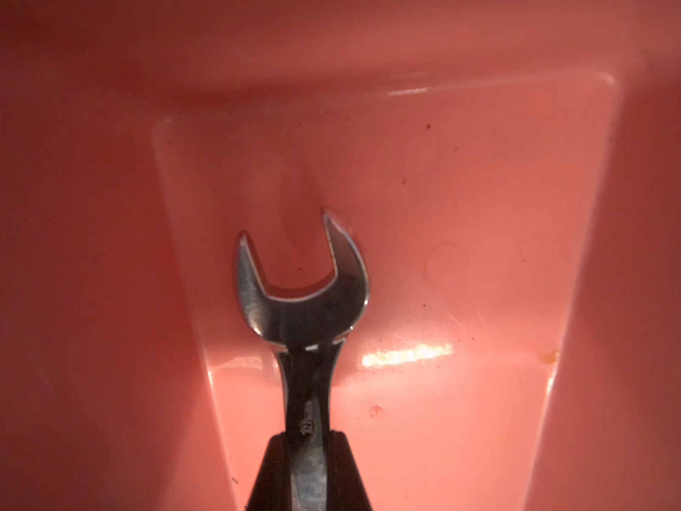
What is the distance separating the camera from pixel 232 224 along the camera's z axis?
0.088 meters

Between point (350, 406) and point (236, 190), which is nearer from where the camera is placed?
point (236, 190)

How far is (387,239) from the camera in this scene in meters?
0.096

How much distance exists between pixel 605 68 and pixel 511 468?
14.1cm

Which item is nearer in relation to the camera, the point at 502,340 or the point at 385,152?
the point at 385,152

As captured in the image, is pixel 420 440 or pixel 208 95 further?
pixel 420 440

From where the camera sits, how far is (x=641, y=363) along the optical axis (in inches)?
3.37

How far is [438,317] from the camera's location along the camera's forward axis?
106 millimetres

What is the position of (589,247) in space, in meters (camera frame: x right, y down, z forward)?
(0.077, -0.002, 0.096)

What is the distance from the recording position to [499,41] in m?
0.077

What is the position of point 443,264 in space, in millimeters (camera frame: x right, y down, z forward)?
(34, 3, 99)

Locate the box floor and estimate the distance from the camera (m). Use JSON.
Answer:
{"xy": [463, 265], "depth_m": 0.100}

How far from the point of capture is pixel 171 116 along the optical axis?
0.081 meters

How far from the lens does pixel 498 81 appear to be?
8.1cm

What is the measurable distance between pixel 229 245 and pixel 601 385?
0.126 metres

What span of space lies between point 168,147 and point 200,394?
0.083 metres

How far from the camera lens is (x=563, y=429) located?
4.39 inches

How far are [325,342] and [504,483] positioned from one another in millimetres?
119
